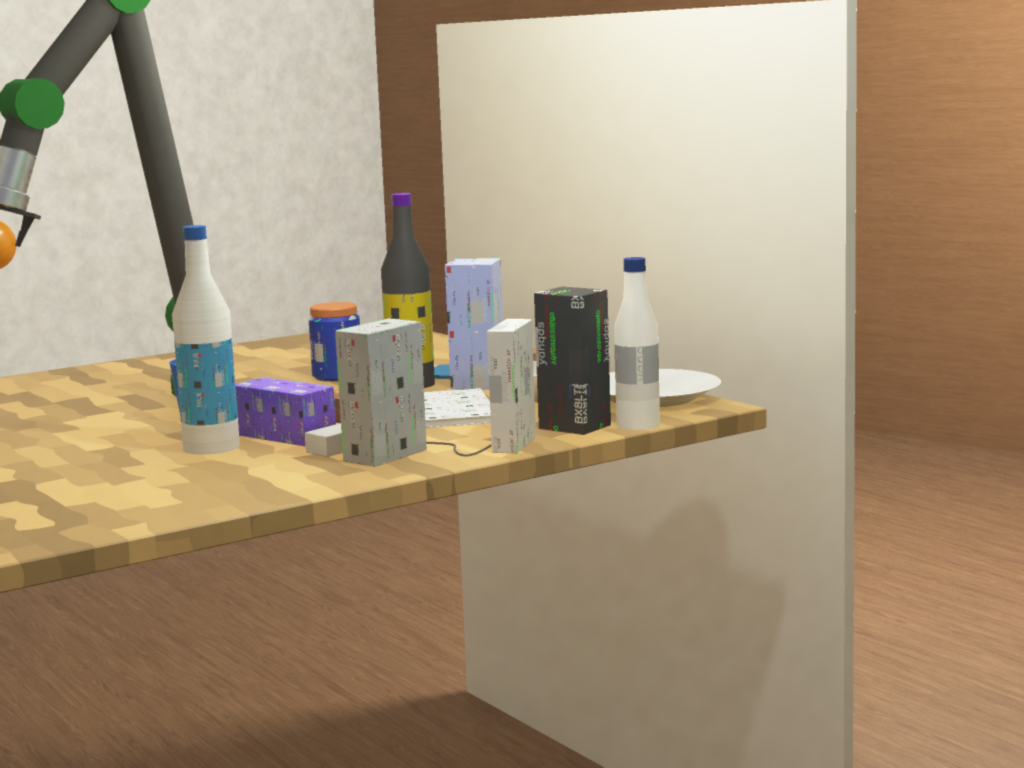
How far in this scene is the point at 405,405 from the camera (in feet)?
6.945

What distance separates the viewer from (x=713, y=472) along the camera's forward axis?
267.6cm

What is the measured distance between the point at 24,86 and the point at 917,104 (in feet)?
11.669

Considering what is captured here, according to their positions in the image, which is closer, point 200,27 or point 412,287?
point 412,287

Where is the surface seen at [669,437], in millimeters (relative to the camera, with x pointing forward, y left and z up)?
(2233, -215, -73)

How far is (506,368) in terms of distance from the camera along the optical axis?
2.102 metres

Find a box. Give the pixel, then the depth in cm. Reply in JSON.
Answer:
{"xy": [381, 391], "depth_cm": 207.8}

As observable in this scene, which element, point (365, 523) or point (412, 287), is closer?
point (412, 287)

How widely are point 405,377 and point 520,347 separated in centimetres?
15.4

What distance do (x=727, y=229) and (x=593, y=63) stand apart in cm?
42.5

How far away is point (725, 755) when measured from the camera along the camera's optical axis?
275.8 cm

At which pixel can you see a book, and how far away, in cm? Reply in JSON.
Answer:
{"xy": [456, 408], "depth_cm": 235.0}

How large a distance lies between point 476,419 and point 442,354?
547 millimetres

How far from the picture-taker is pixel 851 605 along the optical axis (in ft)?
8.123

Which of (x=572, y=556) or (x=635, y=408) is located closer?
(x=635, y=408)

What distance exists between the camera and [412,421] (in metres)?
2.131

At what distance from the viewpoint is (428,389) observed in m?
2.544

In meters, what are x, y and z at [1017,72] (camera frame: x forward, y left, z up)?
(4.987, -1.543, 0.951)

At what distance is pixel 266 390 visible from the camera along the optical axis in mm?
2230
